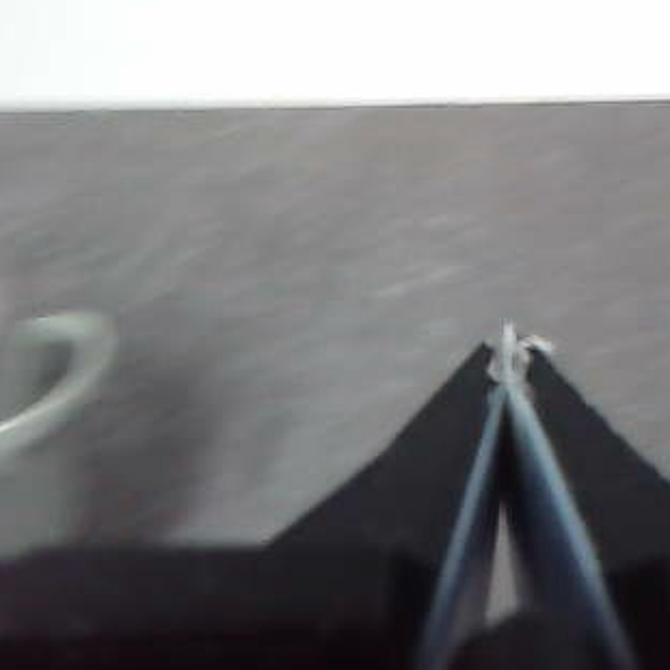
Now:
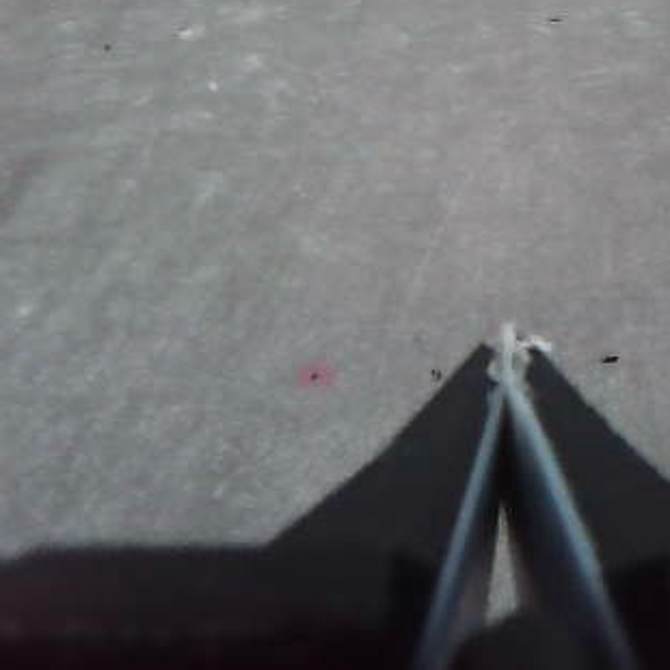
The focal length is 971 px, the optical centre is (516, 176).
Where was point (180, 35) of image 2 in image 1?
[386, 293]
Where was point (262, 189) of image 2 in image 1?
hidden
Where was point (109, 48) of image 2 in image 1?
[332, 303]
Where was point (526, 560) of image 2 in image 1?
on the gripper
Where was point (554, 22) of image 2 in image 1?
out of view
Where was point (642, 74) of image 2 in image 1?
out of view
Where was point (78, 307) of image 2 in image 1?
hidden
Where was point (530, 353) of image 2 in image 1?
on the gripper
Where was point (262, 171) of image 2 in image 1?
hidden
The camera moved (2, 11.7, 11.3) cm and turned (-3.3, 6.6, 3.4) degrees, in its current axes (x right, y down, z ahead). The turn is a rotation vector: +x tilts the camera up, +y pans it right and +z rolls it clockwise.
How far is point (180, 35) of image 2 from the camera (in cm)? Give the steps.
In image 1: (386, 293)
Lens distortion: small
With the camera's turn undone = (386, 293) rotated by (3.3, -6.6, -3.4) degrees = (277, 249)
Disparity in y = 249 − 35 = 214 px
Pixels from centre = 249 − 176 = 73 px
Depth = (focal length × move down − pixels from centre × move ahead) ÷ disparity = (971 × 11.7 − 73 × 11.3) ÷ 214 = (11360.7 − 824.9) ÷ 214 = 10535.8 ÷ 214 = 49.2 cm
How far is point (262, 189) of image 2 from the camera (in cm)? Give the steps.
In image 1: hidden, so can't triangulate
Depth ≈ 37.5 cm
